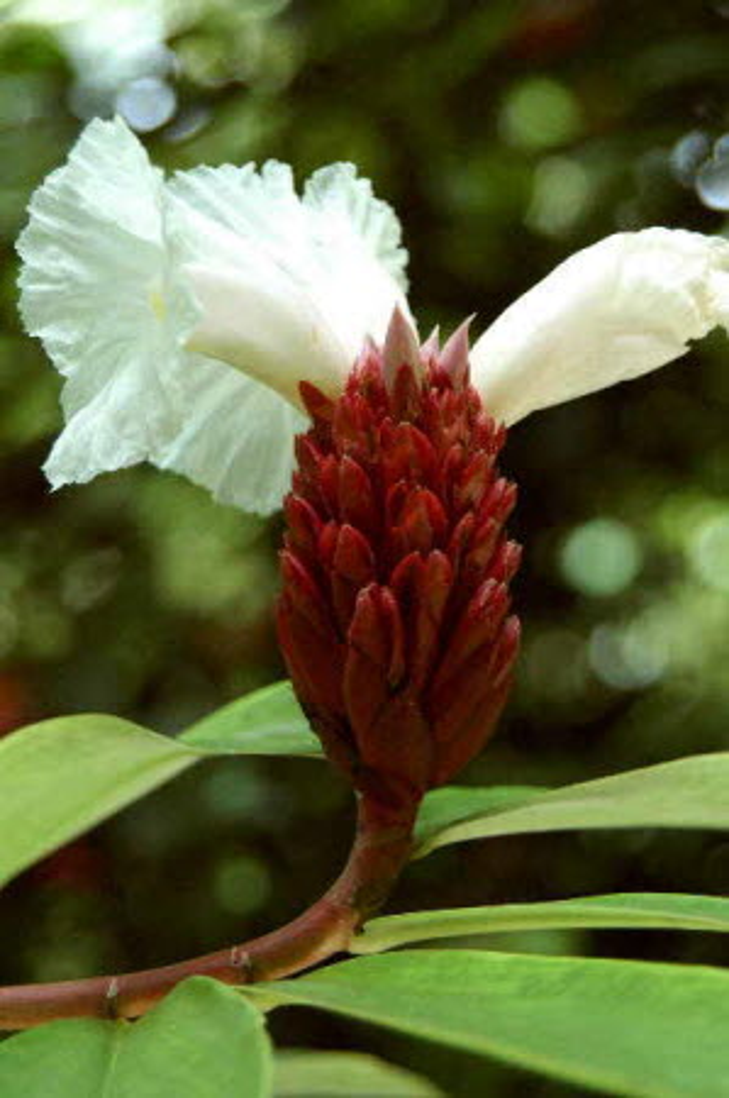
(1) What's the grasp width for the red cone at (401, 567)? Tell me briefly.
Solution: About 47 millimeters, judging by the image.
(2) More than 200 millimeters wide: is that true of the white flower at (198, 311)?
Solution: no
(3) How far is the white petal at (137, 337) from where the picture was taken? Tell me briefly.
Solution: The camera is 593 millimeters from the white petal at (137, 337).
(4) Give me the longest visible dimension of the red cone at (401, 567). Tell me briefly.
Solution: Best guess, 99 millimeters.
(5) Along whichever side is longest, how long is the pointed bract tip at (401, 347)? Tell me briefly.
Solution: Best guess, 17 millimeters.
(6) What depth does the camera see the red cone at (401, 567) at? Tell me briefly.
Solution: About 546 millimeters from the camera.
